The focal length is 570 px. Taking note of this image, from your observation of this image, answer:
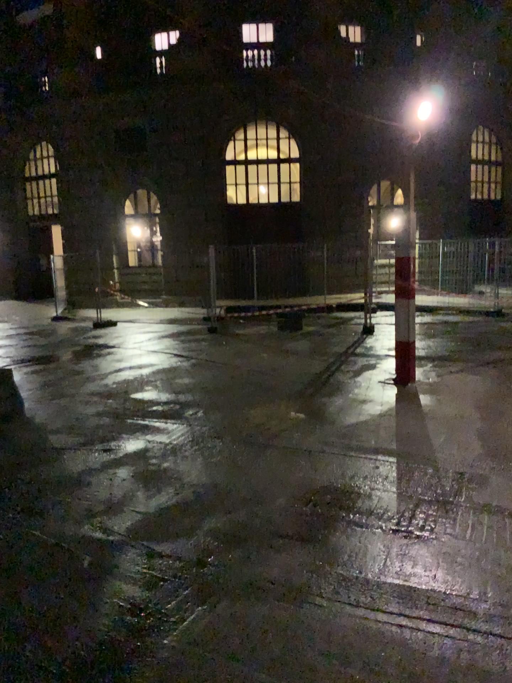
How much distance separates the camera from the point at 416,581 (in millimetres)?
2566

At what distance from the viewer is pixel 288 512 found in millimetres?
3332

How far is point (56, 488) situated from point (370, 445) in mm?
2340

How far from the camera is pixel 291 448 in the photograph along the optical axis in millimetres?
4469

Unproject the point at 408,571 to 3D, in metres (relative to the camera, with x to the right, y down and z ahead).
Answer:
(0.72, 1.11, 2.66)

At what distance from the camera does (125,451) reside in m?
4.46

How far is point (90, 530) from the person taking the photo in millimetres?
3115

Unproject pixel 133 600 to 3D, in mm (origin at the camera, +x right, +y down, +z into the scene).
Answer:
(-524, 1148, 2453)

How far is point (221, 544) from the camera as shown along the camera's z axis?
2.96 metres

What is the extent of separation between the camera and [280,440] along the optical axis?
4.66 meters

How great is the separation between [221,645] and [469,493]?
2014 millimetres

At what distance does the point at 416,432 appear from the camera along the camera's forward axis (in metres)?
4.77

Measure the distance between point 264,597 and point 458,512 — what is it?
1387mm

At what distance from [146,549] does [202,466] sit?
1231 mm

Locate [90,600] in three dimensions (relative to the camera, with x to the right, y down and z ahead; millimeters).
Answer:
(-710, 1150, 2457)

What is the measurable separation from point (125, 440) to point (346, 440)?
71.6 inches

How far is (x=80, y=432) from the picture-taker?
4941 mm
